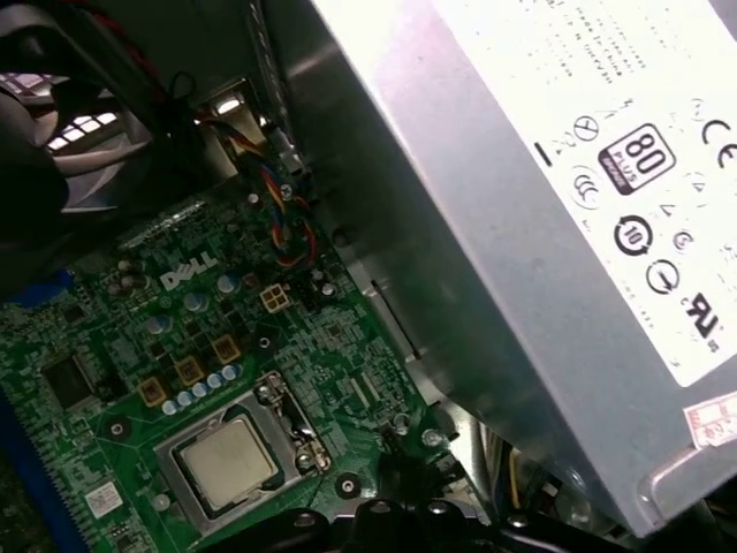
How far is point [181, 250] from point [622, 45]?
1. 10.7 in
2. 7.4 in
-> 2. 7.4 in
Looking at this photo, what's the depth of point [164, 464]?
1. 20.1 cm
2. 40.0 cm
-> 1. 20.1 cm
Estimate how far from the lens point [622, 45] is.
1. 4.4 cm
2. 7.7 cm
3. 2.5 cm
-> 2. 7.7 cm
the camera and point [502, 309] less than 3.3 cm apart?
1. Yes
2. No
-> 2. No
